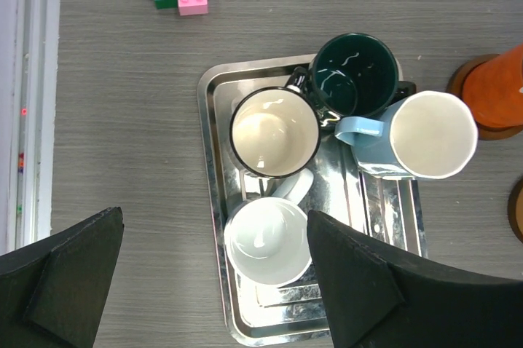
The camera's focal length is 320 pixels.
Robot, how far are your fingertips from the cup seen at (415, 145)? 27.1 centimeters
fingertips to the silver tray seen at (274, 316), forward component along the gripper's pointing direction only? 3.6 centimeters
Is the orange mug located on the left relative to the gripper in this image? No
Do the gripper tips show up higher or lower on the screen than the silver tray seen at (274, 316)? Higher
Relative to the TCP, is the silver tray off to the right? Yes
